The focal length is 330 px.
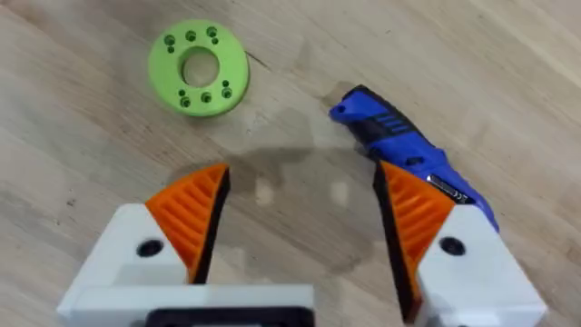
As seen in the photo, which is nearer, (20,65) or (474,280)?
(474,280)

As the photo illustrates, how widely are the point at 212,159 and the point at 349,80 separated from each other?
0.527 feet

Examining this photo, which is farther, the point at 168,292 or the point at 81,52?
the point at 81,52

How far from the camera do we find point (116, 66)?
31.7 cm

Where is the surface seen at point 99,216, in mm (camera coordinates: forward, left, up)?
(314, 185, -55)

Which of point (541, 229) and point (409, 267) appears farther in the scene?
point (541, 229)

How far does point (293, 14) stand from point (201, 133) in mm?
153

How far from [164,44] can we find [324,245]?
24.8cm

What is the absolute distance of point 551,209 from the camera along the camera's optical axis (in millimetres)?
369

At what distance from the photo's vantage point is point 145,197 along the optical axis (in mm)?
319

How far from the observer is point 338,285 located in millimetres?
340

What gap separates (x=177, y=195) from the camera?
0.12m

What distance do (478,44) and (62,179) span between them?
44.3 centimetres

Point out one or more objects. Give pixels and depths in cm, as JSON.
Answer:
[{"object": "blue screwdriver", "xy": [414, 159], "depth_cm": 30.6}]

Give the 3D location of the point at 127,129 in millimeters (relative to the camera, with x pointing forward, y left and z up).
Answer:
(318, 160, 28)

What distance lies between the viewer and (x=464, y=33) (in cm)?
35.6

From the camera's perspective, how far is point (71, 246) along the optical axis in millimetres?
311

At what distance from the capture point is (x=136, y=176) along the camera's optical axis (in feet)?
1.04
